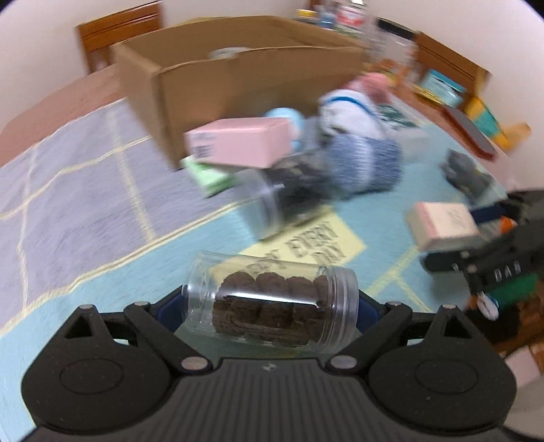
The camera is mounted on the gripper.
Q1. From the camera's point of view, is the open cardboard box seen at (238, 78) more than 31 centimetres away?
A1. No

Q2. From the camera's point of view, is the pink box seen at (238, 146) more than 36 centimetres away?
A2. No

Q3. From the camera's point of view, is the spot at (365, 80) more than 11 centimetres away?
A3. Yes

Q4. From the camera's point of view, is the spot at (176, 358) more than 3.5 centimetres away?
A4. Yes

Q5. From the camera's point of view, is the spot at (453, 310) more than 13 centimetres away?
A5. No

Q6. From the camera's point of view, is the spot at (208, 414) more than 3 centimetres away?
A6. Yes

